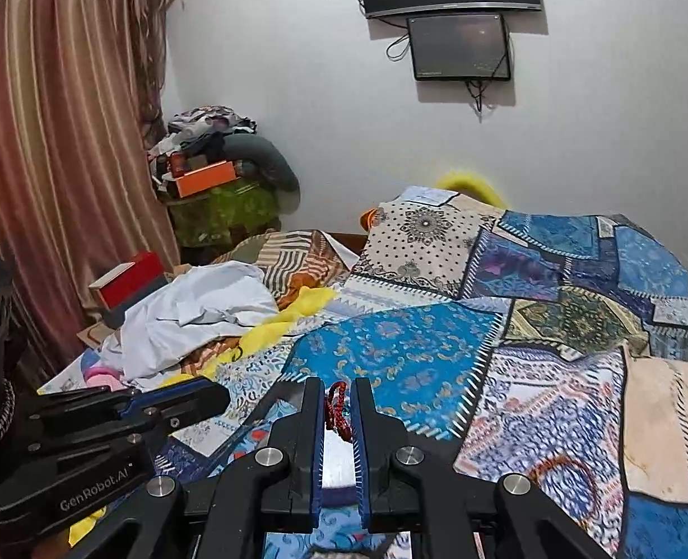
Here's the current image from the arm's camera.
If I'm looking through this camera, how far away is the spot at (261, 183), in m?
1.742 m.
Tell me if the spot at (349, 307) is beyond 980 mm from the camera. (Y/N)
N.
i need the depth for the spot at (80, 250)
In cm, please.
138.4 cm.
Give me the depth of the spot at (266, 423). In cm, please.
32.5 cm.
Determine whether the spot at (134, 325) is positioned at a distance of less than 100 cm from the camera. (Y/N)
Y.
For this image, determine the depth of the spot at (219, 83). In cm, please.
171.7 cm.
